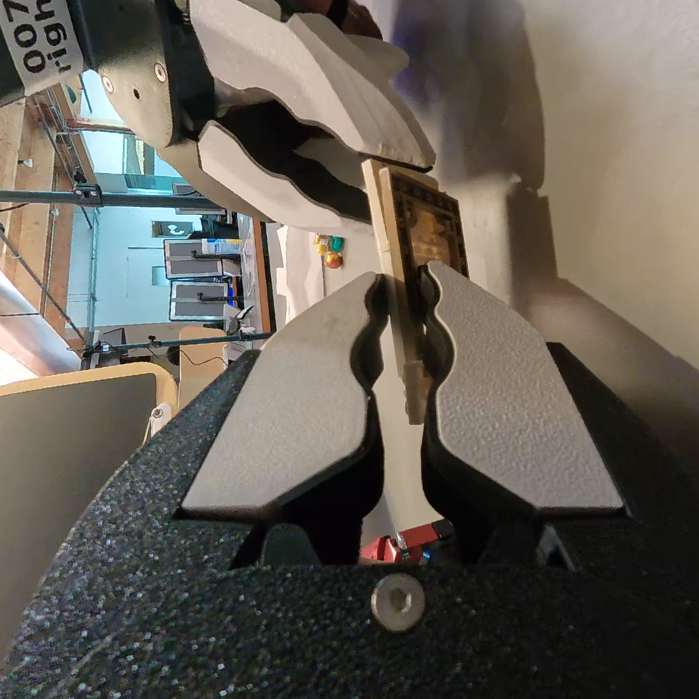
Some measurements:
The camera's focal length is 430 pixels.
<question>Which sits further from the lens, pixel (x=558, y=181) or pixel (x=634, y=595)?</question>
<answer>pixel (x=558, y=181)</answer>
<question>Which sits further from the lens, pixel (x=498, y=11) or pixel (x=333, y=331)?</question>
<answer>pixel (x=498, y=11)</answer>
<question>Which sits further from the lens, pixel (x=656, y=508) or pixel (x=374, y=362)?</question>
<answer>pixel (x=374, y=362)</answer>
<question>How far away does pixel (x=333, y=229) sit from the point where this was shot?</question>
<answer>approx. 15.4 centimeters</answer>
